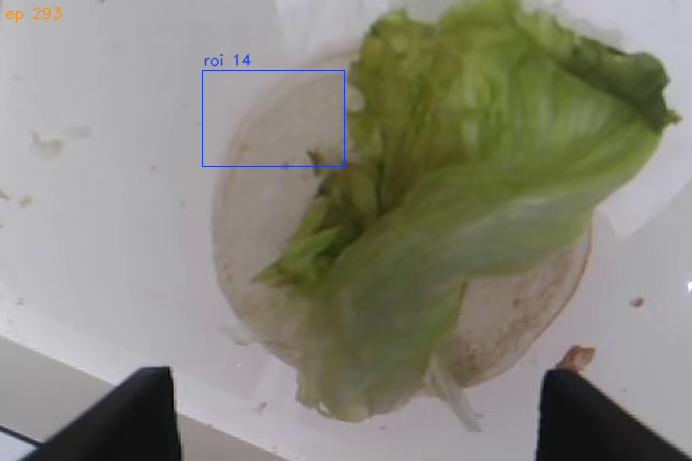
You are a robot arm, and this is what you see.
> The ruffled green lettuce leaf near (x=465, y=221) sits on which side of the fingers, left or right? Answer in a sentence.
In this image, the ruffled green lettuce leaf near (x=465, y=221) sits on the gripper's right.
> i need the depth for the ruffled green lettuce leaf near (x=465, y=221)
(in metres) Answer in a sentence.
The depth of the ruffled green lettuce leaf near (x=465, y=221) is 0.132m.
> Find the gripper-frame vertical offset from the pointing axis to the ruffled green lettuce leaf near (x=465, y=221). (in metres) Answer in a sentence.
The TCP, moving up or down in the tool frame to center on the ruffled green lettuce leaf near (x=465, y=221), needs to go 0.029m up.
